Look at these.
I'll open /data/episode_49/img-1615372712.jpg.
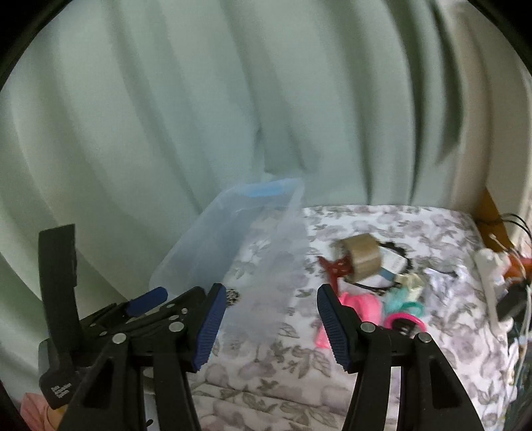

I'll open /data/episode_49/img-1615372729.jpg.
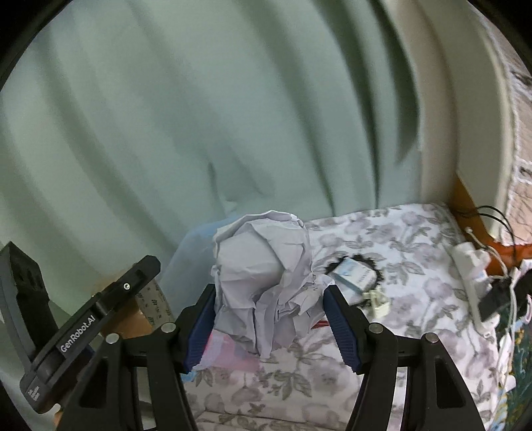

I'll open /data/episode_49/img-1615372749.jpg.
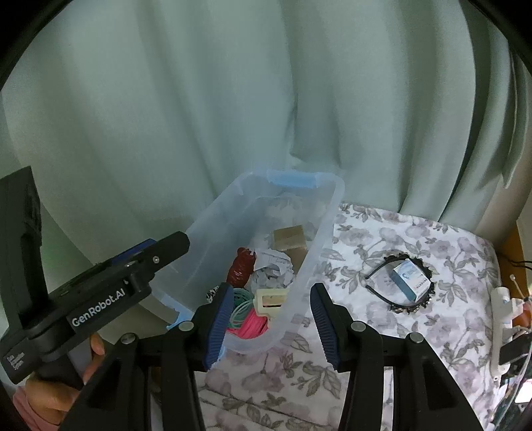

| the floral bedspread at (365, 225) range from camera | 437 mm |
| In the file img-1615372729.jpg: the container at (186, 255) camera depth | 451 mm |
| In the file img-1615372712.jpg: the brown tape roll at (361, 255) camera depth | 308 mm |
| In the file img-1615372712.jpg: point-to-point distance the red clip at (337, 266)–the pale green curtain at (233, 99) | 430 mm |
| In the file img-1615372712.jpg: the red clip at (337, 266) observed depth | 362 mm |
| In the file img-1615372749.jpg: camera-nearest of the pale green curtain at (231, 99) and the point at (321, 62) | the point at (321, 62) |
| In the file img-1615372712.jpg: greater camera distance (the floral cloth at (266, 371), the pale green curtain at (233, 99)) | the pale green curtain |
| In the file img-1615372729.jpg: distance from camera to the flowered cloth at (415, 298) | 282 mm |
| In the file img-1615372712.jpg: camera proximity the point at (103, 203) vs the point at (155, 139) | the point at (103, 203) |
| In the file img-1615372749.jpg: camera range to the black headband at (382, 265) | 352 mm |
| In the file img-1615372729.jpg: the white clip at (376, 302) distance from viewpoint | 283 mm |
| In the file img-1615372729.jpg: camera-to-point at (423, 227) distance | 366 mm |
